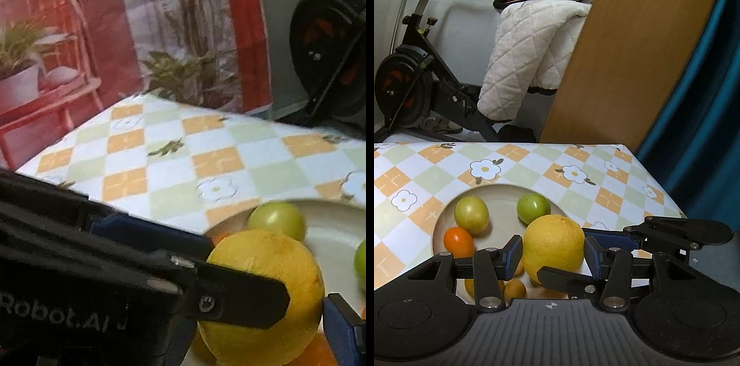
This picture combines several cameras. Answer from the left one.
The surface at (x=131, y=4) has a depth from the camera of 95.1 cm.
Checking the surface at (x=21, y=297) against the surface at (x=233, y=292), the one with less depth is the surface at (x=21, y=297).
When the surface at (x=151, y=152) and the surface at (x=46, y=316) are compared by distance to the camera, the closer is the surface at (x=46, y=316).
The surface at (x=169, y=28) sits 101.9 cm from the camera.
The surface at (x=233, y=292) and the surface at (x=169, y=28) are 100.8 cm apart.
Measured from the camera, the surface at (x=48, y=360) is 7.6 cm away.
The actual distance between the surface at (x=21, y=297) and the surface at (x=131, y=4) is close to 101.1 cm.
